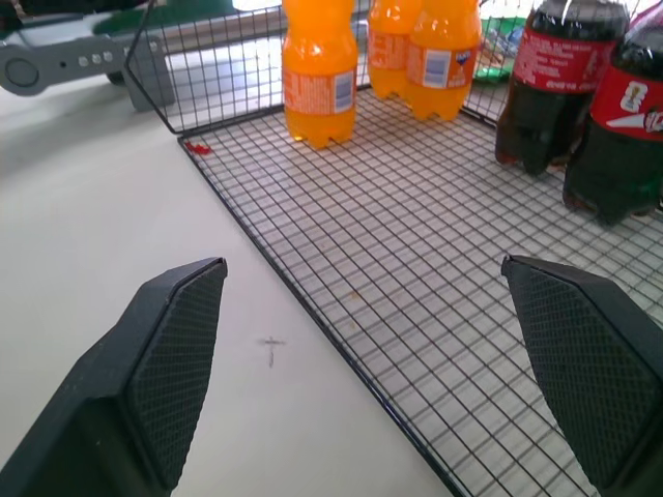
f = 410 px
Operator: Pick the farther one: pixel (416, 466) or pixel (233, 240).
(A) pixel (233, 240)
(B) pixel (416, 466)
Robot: A
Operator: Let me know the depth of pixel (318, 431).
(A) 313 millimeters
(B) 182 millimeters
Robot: B
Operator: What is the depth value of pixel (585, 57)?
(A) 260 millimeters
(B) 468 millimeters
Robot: A
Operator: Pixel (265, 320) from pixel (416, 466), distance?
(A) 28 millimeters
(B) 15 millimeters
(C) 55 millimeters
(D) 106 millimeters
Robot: D
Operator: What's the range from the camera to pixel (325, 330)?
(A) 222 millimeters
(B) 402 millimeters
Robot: A
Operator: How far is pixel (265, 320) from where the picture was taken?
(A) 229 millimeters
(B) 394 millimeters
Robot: A
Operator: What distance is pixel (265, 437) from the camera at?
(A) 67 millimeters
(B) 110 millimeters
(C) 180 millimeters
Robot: C
